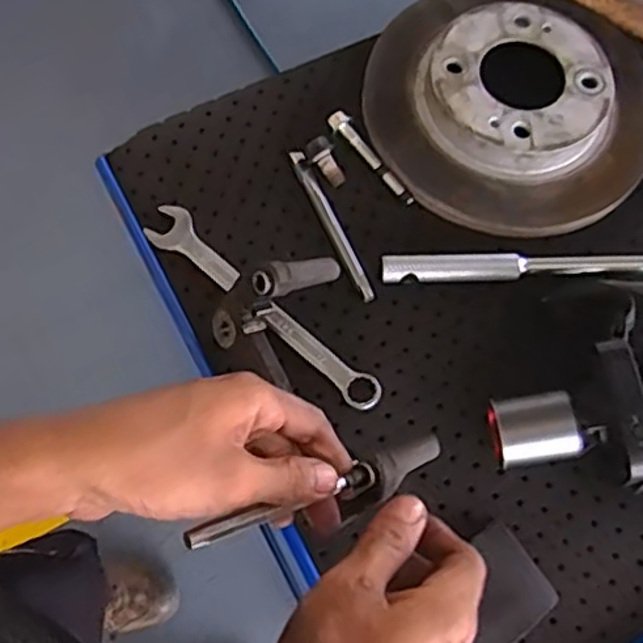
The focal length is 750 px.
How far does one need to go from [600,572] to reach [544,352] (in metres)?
0.141

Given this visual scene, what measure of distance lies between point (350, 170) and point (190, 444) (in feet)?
0.956

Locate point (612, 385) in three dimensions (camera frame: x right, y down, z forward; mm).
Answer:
(174, 38, 449)

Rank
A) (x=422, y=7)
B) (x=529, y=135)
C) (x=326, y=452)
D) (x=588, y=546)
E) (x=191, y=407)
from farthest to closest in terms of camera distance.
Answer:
1. (x=422, y=7)
2. (x=529, y=135)
3. (x=588, y=546)
4. (x=326, y=452)
5. (x=191, y=407)

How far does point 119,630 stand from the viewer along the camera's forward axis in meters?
1.298

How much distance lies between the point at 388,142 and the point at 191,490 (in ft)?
1.075

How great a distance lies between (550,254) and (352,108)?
0.187 meters

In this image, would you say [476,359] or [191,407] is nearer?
[191,407]

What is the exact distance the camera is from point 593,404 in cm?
45.6

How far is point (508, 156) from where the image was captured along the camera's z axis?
1.773ft

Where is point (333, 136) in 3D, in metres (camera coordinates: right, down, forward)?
(0.009, -0.141, 0.570)

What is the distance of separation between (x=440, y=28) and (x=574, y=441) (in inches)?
13.32

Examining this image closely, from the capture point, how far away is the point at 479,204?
21.63 inches

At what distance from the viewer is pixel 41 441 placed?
12.83 inches

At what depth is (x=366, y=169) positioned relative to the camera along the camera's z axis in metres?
0.567

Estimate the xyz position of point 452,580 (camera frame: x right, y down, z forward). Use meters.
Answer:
(0.061, 0.120, 0.352)

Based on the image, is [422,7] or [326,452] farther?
[422,7]

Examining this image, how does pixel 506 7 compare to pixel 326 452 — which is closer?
pixel 326 452

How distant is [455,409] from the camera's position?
504 mm

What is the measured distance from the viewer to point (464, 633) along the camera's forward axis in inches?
13.24

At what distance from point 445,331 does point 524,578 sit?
165 mm

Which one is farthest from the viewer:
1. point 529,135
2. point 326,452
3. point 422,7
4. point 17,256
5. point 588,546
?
point 17,256

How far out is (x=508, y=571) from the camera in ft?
1.522
